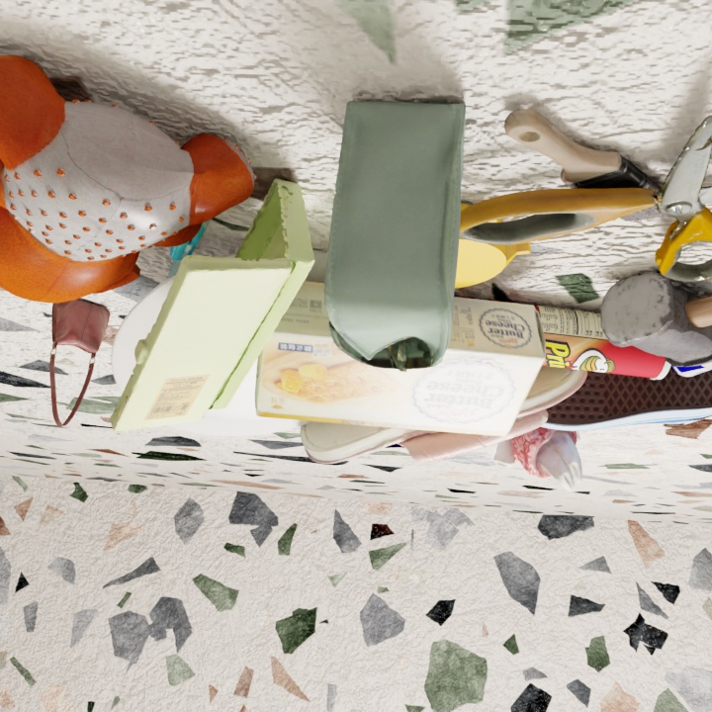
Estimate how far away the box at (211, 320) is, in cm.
59.5
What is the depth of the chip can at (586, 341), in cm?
75.9
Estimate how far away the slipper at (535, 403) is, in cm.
83.7
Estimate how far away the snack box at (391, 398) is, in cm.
69.6
